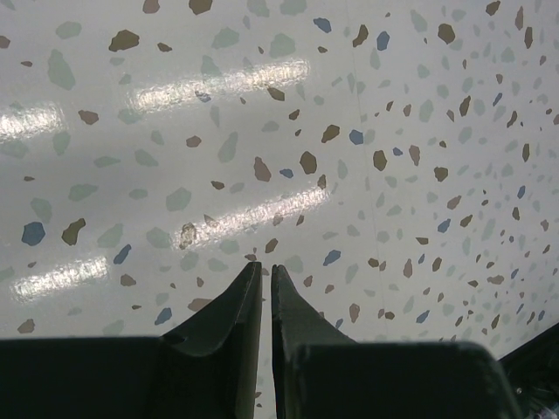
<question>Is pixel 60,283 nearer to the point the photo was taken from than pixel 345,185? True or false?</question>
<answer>true</answer>
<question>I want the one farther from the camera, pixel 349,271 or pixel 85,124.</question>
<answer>pixel 349,271</answer>
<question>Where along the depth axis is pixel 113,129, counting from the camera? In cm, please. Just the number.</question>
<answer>21.8</answer>
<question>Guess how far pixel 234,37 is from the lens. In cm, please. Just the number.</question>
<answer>23.5</answer>
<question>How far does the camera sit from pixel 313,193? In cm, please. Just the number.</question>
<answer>28.5</answer>
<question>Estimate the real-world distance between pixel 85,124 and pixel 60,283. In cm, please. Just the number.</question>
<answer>10.6</answer>
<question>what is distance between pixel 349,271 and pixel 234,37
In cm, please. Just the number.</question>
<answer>21.7</answer>
